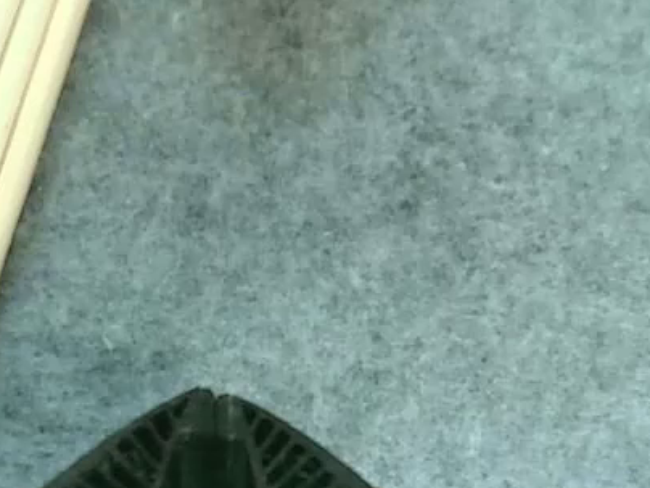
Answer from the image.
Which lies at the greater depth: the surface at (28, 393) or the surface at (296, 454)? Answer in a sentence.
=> Of the surface at (28, 393) and the surface at (296, 454), the more distant from the viewpoint is the surface at (28, 393).
